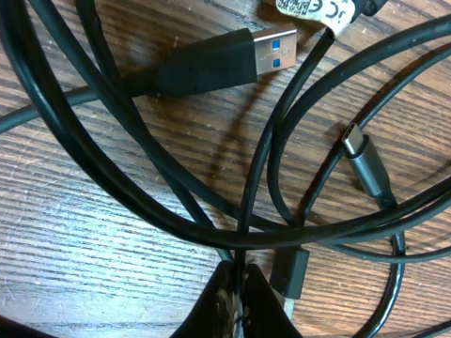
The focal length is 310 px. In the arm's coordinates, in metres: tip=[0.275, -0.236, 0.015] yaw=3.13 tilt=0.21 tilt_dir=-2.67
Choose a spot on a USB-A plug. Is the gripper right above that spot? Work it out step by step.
USB-A plug: pixel (222, 57)
Going straight down, the gripper lands at: (228, 233)
Gap right in the image ≈ -0.003 m
Gap up in the image ≈ 0.064 m
Image right, in the arm's axes = (cos(yaw), sin(yaw)) = (cos(3.13), sin(3.13)) = (-1.000, 0.012)
Image up, in the arm's axes = (-sin(yaw), cos(yaw)) = (-0.012, -1.000)
Move = gap right × image right + gap up × image up = -0.003 × (-1.000, 0.012) + 0.064 × (-0.012, -1.000) = (0.002, -0.064) m
Goal = tip + move = (0.275, -0.236) + (0.002, -0.064) = (0.277, -0.300) m
Length of the move = √(0.002² + (-0.064)²) = 0.064 m
Lined up (within 0.02 m)? 0.064 ≥ 0.02, so no
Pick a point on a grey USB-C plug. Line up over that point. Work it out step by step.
Grey USB-C plug: pixel (365, 161)
Going straight down, the gripper lands at: (228, 233)
Gap right in the image ≈ 0.046 m
Gap up in the image ≈ 0.032 m
Image right, in the arm's axes = (cos(yaw), sin(yaw)) = (cos(3.13), sin(3.13)) = (-1.000, 0.012)
Image up, in the arm's axes = (-sin(yaw), cos(yaw)) = (-0.012, -1.000)
Move = gap right × image right + gap up × image up = 0.046 × (-1.000, 0.012) + 0.032 × (-0.012, -1.000) = (-0.046, -0.031) m
Goal = tip + move = (0.275, -0.236) + (-0.046, -0.031) = (0.229, -0.267) m
Length of the move = √((-0.046)² + (-0.031)²) = 0.055 m
Lined up before moving (within 0.02 m)? 0.055 ≥ 0.02, so no
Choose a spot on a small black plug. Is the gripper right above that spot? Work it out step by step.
Small black plug: pixel (290, 270)
Going straight down, the gripper lands at: (228, 233)
Gap right in the image ≈ 0.021 m
Gap up in the image ≈ -0.010 m
Image right, in the arm's axes = (cos(yaw), sin(yaw)) = (cos(3.13), sin(3.13)) = (-1.000, 0.012)
Image up, in the arm's axes = (-sin(yaw), cos(yaw)) = (-0.012, -1.000)
Move = gap right × image right + gap up × image up = 0.021 × (-1.000, 0.012) + (-0.010) × (-0.012, -1.000) = (-0.021, 0.010) m
Goal = tip + move = (0.275, -0.236) + (-0.021, 0.010) = (0.254, -0.226) m
Length of the move = √((-0.021)² + 0.010²) = 0.023 m
Lined up (within 0.02 m)? 0.023 ≥ 0.02, so no
